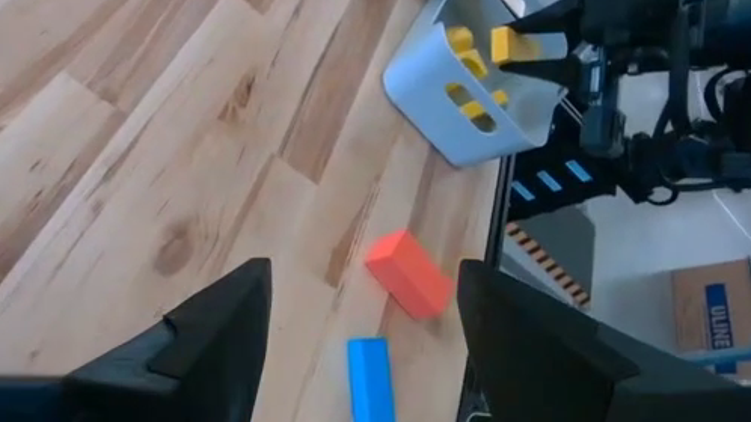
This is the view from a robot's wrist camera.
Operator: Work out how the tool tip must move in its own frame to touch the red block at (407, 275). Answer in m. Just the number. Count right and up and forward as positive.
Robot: 0.045, -0.115, 0.213
